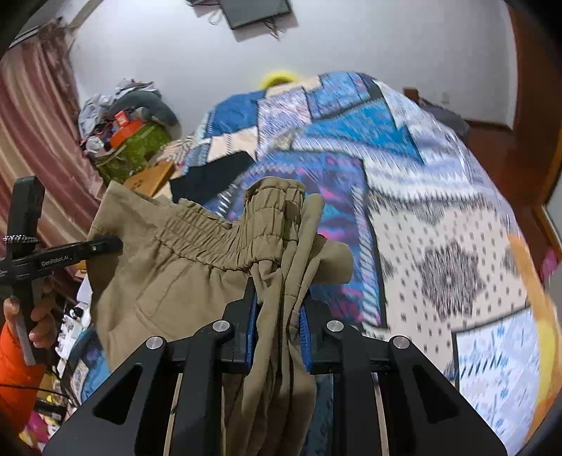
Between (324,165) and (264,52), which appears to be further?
(264,52)

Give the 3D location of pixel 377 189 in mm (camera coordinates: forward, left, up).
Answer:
(296, -153, 64)

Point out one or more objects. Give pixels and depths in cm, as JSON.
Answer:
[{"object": "white black-dotted panel", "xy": [453, 266], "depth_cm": 20.0}]

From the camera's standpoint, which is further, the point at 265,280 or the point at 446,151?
the point at 446,151

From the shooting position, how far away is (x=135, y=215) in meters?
0.218

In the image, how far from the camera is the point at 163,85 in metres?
1.218

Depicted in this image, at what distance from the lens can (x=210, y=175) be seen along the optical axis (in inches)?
21.94

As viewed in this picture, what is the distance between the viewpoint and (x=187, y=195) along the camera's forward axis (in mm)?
530

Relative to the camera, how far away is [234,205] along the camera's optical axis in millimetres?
313

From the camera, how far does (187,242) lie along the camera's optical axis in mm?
194

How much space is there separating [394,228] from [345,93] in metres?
0.482

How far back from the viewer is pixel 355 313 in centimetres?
16.4

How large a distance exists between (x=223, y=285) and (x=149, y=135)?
168.3cm

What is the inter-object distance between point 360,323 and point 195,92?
172.3cm

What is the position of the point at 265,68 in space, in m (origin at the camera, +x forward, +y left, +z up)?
(1.144, 0.068, 1.093)

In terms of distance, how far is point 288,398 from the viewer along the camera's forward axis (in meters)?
0.074

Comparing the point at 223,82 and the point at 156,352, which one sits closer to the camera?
the point at 156,352

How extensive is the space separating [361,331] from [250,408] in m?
0.118
